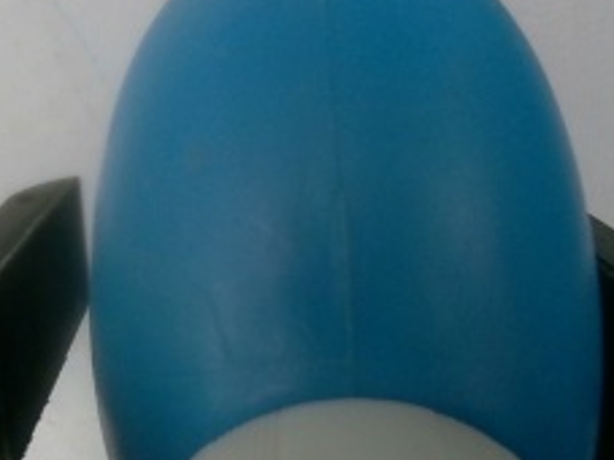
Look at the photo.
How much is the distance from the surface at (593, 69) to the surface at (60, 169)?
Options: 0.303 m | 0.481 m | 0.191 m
0.191 m
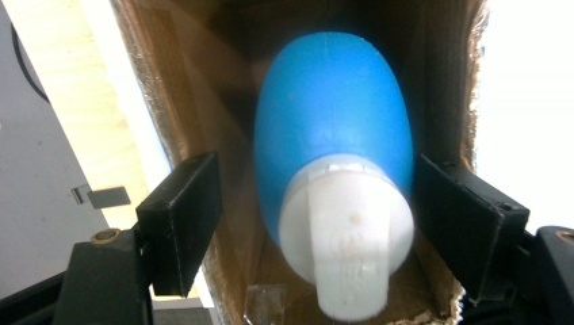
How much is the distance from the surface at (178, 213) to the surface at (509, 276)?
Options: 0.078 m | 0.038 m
0.078 m
